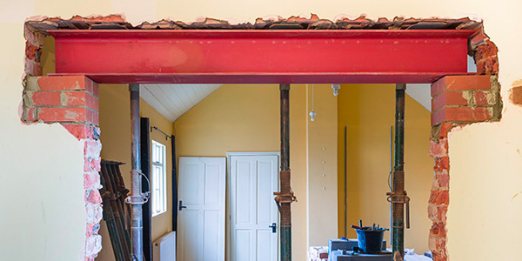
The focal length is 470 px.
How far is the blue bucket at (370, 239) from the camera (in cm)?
470.7
